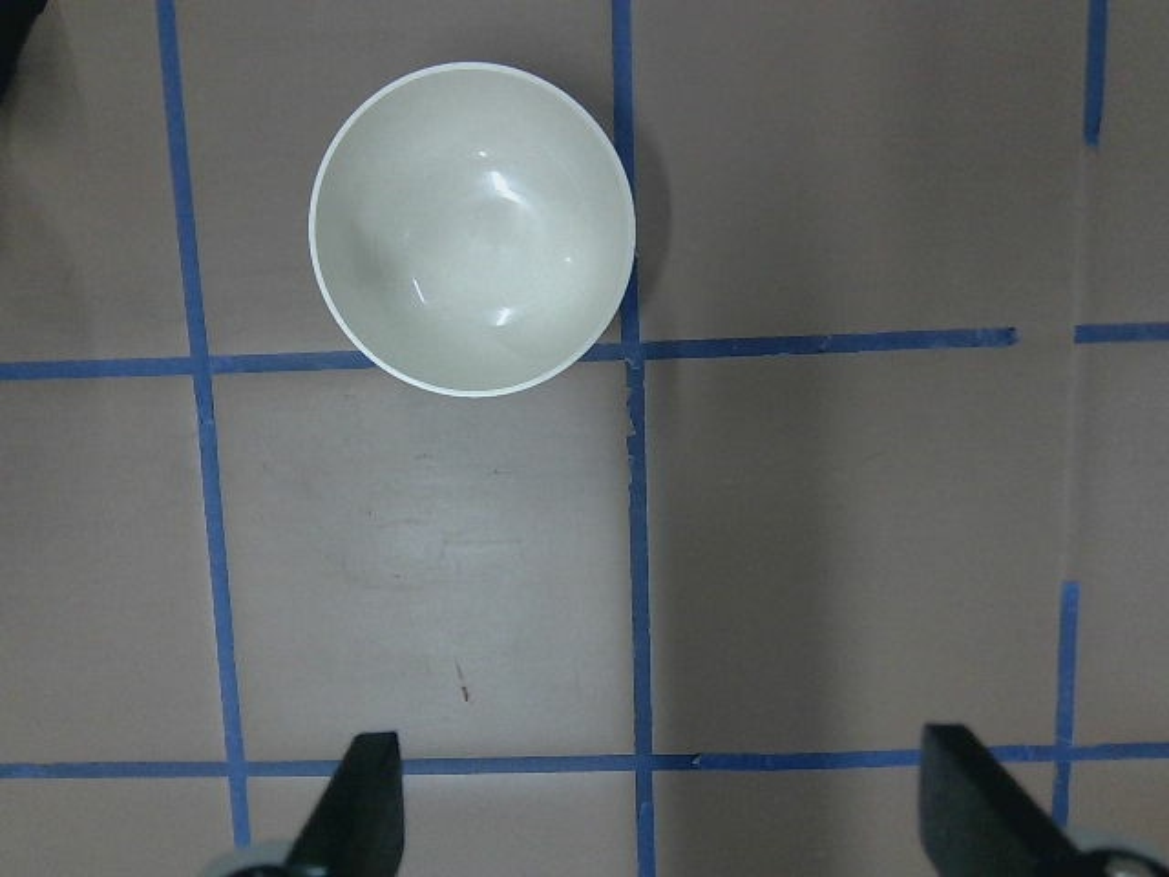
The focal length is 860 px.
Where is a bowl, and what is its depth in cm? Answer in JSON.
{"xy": [472, 205], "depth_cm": 45.8}
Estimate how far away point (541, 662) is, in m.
0.50
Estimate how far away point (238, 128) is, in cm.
45.6
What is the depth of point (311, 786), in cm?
52.0
